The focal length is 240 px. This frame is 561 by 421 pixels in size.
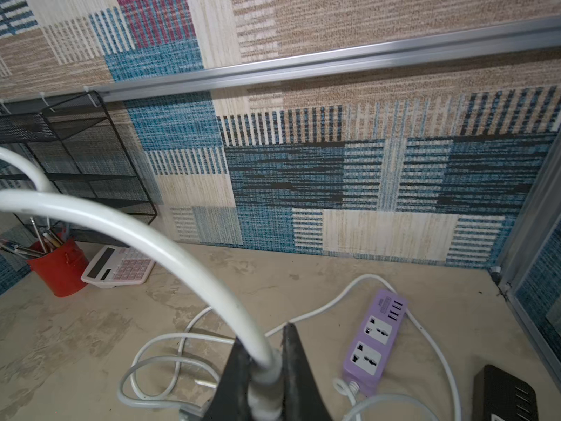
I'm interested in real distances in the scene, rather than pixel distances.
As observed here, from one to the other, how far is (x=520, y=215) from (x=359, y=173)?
11.07 inches

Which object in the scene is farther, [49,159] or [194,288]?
[49,159]

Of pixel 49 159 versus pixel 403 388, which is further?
pixel 49 159

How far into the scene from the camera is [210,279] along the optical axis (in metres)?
0.071

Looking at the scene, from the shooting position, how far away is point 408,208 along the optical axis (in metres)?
0.493

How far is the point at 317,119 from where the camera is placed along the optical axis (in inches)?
17.41

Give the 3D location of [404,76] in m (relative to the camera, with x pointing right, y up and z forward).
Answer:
(0.190, 0.193, 0.378)

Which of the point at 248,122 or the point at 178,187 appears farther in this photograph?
the point at 178,187

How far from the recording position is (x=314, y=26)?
0.366 meters

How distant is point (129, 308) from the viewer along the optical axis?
0.497 metres

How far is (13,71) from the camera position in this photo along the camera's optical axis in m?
0.503

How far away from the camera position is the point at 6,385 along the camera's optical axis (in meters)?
0.387

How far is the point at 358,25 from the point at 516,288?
21.11 inches

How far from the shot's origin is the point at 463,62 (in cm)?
35.6

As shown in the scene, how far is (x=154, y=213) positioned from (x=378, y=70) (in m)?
0.605

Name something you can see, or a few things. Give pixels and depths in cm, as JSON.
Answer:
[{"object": "purple power strip", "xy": [376, 339], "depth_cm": 37.6}]

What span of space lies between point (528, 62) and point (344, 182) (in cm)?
28.8

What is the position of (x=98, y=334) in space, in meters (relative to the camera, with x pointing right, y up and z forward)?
(-0.367, -0.233, 0.451)
